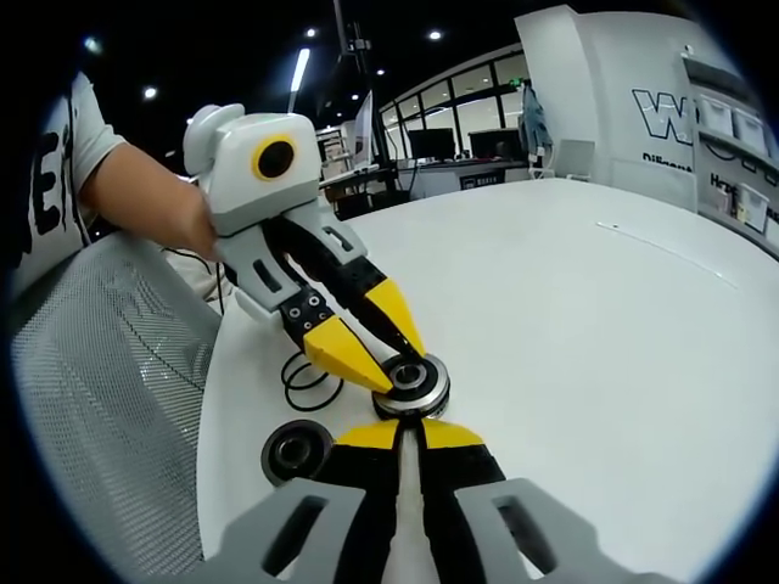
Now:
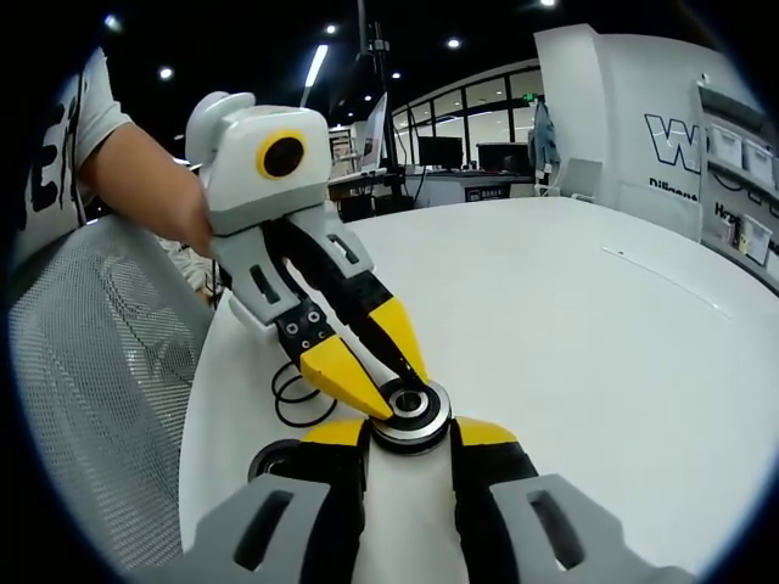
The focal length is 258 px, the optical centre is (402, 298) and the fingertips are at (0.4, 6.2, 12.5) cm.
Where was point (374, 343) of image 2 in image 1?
[371, 321]
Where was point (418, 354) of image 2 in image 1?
[414, 329]
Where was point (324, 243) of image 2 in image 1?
[320, 235]
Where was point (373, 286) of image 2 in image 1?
[367, 270]
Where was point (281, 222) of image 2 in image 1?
[279, 219]
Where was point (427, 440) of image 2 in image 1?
[426, 409]
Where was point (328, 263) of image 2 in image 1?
[324, 252]
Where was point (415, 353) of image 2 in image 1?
[411, 328]
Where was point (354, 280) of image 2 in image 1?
[350, 266]
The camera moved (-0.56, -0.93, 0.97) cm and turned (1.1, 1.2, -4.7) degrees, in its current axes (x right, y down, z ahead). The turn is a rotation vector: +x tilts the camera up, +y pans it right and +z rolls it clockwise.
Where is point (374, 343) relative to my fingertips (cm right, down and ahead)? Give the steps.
Same point in image 1: (371, 321)
Lens distortion: small
With the camera's turn undone = (371, 321) rotated by (-1.1, -1.2, 4.7) degrees = (363, 323)
Parallax in y = 323 − 343 = -20 px
Pixels from centre = 323 − 298 = 25 px
Depth = (focal length × move down − pixels from centre × move ahead) ÷ parallax = (258 × (-0.93) − 25 × 0.97) ÷ (-20) = (-239.94 − 24.25) ÷ (-20) = -264.19 ÷ (-20) = 13.2 cm
Right of the camera = (x − centre x) × depth ÷ focal length = (374 − 402) × 13.2 ÷ 258 = -1.4 cm
Down from the camera = (y − centre y) × depth ÷ focal length = (343 − 298) × 13.2 ÷ 258 = 2.3 cm
Offset = (right, down, depth) − fingertips = (-1.4, 2.3, 13.2) − (0.4, 6.2, 12.5) = (-1.8, -3.9, 0.7) cm
Between the fingers? no
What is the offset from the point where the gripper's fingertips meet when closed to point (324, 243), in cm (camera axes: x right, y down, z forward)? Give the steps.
Same point in image 1: (320, 235)
Lens distortion: too large to triangulate
Estimated depth ≈ 14.1 cm
Right of the camera ≈ -4.5 cm
Down from the camera ≈ -3.1 cm
Offset = (right, down, depth) − fingertips = (-4.5, -3.1, 14.1) − (0.4, 6.2, 12.5) = (-4.9, -9.3, 1.6) cm
Between the fingers? no
